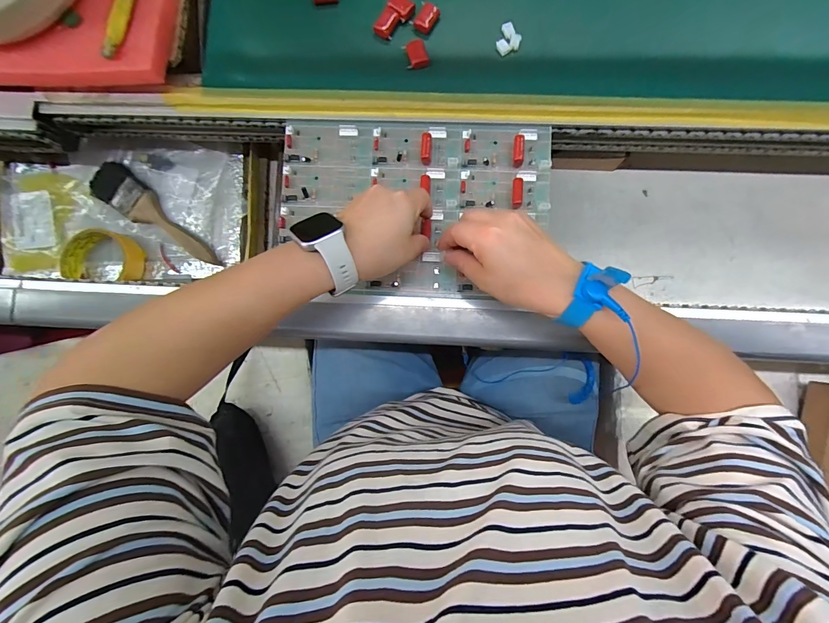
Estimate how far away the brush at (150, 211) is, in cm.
48.4
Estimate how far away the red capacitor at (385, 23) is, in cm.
40.0
